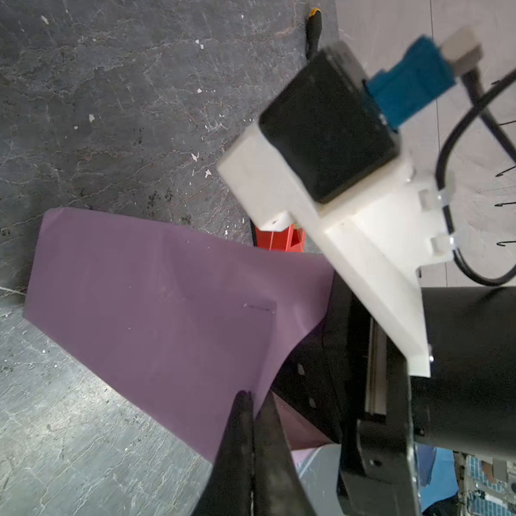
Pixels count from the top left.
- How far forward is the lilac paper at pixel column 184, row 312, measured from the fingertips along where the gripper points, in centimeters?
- 3.7 centimeters
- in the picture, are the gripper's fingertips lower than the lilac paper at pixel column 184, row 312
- yes
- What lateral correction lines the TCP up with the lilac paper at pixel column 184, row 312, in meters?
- 0.028 meters to the left
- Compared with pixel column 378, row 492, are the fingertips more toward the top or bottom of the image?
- top
